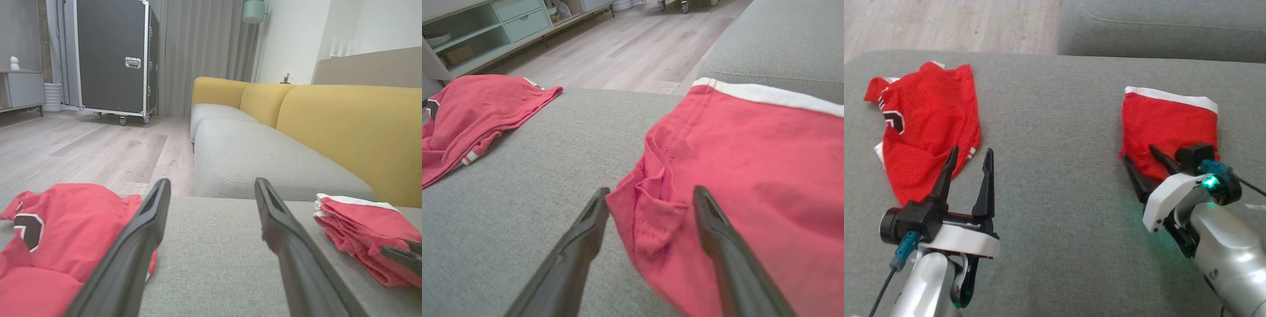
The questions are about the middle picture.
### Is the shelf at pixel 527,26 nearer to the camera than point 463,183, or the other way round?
point 463,183

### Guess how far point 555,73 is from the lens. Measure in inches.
65.5

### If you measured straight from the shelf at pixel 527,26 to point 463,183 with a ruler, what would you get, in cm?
210.5

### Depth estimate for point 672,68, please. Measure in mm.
1307

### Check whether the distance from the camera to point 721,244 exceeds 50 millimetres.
yes

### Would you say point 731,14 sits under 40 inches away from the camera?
no

